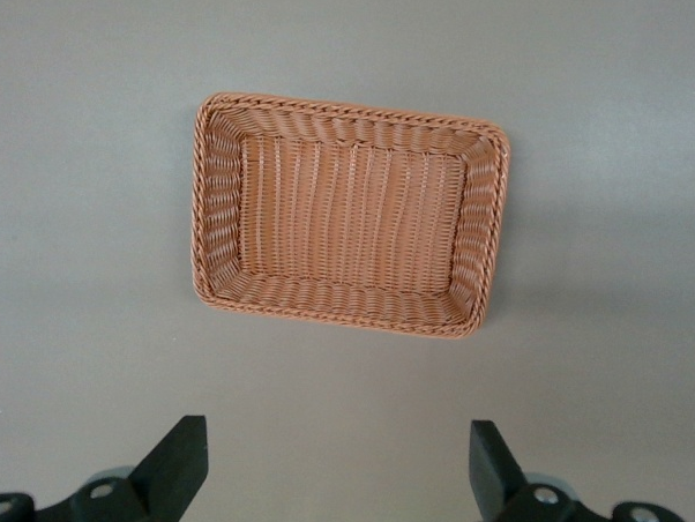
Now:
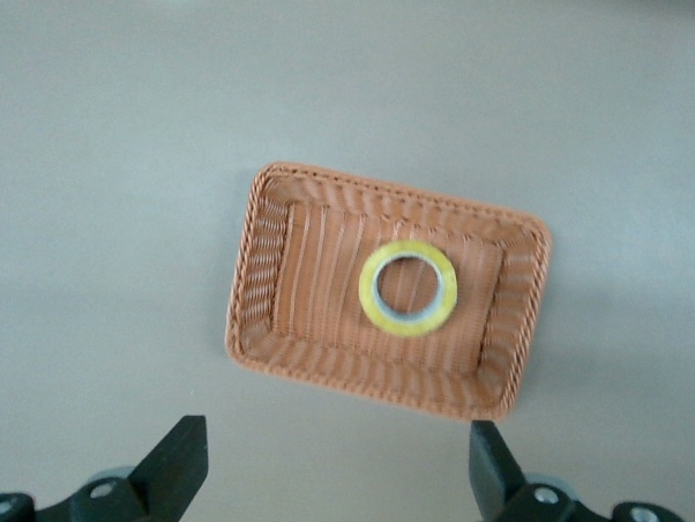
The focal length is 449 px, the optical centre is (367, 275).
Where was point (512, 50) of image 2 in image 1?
out of view
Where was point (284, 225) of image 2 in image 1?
[238, 162]
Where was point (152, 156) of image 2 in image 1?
[92, 103]
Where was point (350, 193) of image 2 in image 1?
[299, 118]
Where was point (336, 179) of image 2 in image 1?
[281, 105]
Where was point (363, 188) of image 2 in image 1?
[310, 112]
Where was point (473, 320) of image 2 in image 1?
[441, 239]
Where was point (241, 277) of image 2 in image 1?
[200, 219]
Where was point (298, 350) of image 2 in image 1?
[270, 286]
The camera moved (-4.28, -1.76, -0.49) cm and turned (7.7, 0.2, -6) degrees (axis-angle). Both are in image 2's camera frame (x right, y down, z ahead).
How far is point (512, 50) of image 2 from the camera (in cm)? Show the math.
Match in image 1: out of view, so can't triangulate
Estimated depth ≈ 53.8 cm
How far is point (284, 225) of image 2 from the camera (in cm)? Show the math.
Match in image 1: (238, 162)
Lens distortion: small
Without the rotation = (238, 162) rotated by (-7.7, -0.2, 6) degrees = (249, 212)
Parallax in x = 249 - 284 = -35 px
Pixels from centre = 249 - 367 = -118 px
Depth = (focal length * move right - pixels from centre * move ahead) / parallax = (449 * (-4.28) - (-118) * (-0.49)) / (-35) = (-1921.72 - 57.82) / (-35) = -1979.54 / (-35) = 56.6 cm
